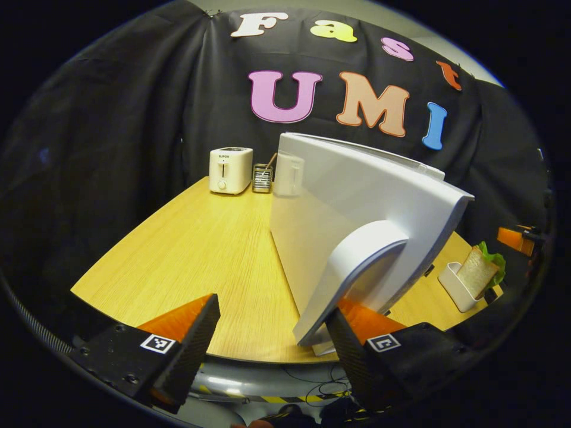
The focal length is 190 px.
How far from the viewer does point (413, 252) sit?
82 millimetres

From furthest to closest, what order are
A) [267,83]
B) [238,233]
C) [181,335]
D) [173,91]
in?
[267,83] → [173,91] → [238,233] → [181,335]

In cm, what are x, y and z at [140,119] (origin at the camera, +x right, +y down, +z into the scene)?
(-47.9, -37.1, 42.2)

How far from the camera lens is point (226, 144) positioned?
0.750 m

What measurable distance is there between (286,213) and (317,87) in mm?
689

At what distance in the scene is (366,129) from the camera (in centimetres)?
68.3

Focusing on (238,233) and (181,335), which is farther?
(238,233)

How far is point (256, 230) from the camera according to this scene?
0.432 m

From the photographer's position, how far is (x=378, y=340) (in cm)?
6.8

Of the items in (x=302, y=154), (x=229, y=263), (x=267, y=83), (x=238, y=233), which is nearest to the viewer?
(x=302, y=154)

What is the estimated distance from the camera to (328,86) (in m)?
0.606

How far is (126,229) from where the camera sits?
0.487 metres

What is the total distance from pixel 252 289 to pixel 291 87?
81.8 centimetres

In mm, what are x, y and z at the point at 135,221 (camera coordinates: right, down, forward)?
(-541, 27, 531)

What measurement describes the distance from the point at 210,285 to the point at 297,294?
132mm

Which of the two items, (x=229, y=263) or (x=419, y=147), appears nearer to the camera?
(x=229, y=263)

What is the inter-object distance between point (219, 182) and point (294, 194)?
0.392 m

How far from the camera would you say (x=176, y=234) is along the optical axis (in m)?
0.364

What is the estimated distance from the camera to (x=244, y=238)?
0.396m

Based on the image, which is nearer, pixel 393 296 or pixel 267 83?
pixel 393 296

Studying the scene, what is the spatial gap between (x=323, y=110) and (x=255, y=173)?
41.8cm

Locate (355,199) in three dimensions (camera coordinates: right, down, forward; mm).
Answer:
(51, -12, 133)

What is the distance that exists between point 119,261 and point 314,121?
2.687 feet
